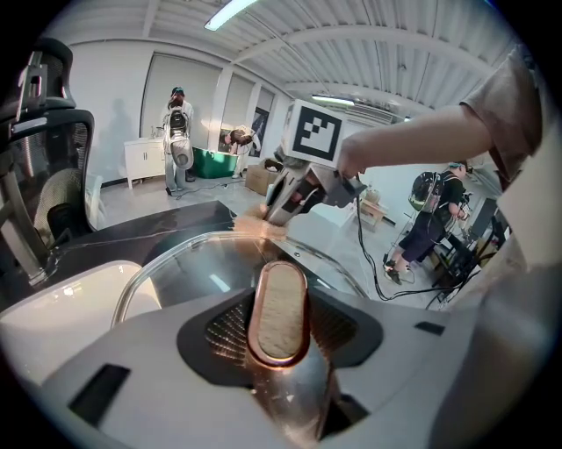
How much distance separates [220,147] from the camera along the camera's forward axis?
2.881 meters

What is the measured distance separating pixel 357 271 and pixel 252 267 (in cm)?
159.7

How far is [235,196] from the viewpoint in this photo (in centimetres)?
213.4

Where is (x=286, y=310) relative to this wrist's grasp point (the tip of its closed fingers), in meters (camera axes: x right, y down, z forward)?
(-0.003, 0.011, -0.024)

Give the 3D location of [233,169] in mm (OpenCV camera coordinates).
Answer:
(-1100, -1264, 2887)

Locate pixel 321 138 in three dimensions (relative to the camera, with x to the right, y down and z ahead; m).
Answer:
(0.047, -0.094, 0.129)

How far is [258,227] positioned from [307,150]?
0.405 ft

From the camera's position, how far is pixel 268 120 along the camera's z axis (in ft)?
11.292

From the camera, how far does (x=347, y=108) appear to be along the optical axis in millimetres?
2809

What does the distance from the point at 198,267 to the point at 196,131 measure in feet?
11.290

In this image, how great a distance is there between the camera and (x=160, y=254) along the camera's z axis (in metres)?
0.144

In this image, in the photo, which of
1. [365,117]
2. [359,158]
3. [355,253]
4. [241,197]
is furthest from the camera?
[365,117]

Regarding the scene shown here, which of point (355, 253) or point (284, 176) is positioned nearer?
point (284, 176)

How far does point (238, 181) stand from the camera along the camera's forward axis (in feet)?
9.213

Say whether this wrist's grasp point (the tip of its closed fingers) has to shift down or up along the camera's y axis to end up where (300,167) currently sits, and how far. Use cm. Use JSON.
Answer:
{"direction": "up", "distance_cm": 12.4}

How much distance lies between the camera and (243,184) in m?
2.679

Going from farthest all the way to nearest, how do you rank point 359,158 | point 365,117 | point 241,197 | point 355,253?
point 365,117
point 241,197
point 355,253
point 359,158

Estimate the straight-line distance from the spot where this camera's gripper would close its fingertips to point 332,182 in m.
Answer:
0.131

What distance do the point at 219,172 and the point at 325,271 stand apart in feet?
10.026

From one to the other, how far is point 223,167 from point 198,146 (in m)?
0.839

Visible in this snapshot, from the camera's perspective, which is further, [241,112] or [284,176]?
[241,112]

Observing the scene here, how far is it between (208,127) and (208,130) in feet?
0.202

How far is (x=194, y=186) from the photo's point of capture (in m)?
2.094

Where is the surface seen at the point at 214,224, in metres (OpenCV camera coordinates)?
(-0.123, 0.002, 0.234)

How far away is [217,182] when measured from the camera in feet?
8.072

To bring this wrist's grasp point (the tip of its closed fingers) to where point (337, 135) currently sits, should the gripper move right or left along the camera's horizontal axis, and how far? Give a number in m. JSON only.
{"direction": "right", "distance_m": 0.058}

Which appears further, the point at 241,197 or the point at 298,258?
the point at 241,197
